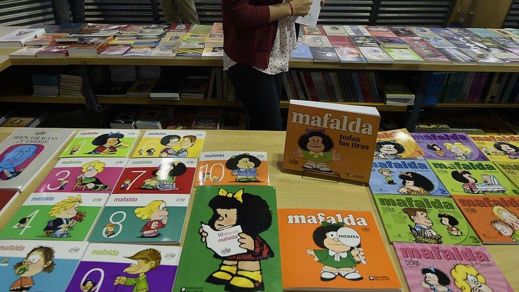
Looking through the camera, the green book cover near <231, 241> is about 86.0 cm away.
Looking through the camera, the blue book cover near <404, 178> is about 104.4 cm away.
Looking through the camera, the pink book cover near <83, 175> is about 102.7 cm away.
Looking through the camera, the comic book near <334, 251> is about 84.9 cm away.
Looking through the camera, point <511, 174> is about 106.9 cm away.
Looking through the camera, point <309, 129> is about 100.5 cm away.
